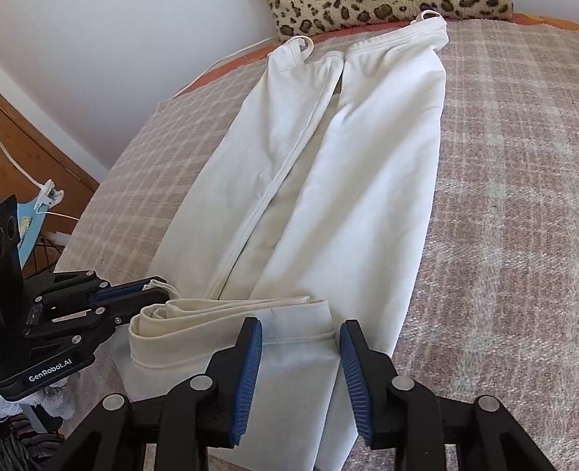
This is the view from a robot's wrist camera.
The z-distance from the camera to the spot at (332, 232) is 0.14 metres.
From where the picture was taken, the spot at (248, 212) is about 0.18 metres away.
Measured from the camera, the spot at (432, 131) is 0.15 metres away.
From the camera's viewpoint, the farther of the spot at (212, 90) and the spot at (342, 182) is the spot at (212, 90).
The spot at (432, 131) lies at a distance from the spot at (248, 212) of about 0.12 metres.
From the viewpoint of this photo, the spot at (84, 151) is 1.35 metres away.
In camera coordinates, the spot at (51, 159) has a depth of 1.19 metres.
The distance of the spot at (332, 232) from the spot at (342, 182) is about 0.03 metres.
